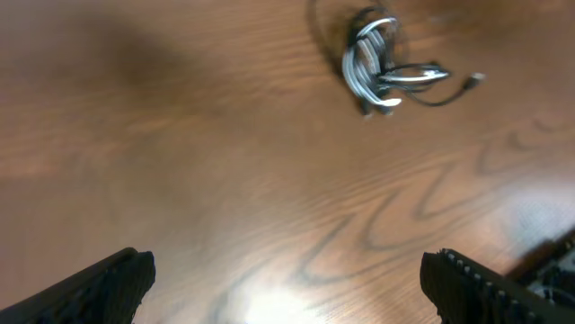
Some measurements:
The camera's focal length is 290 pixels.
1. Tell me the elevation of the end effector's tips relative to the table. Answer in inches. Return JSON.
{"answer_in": 10.1}
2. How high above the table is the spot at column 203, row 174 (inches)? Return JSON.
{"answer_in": 0.0}
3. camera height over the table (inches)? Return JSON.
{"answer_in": 13.9}
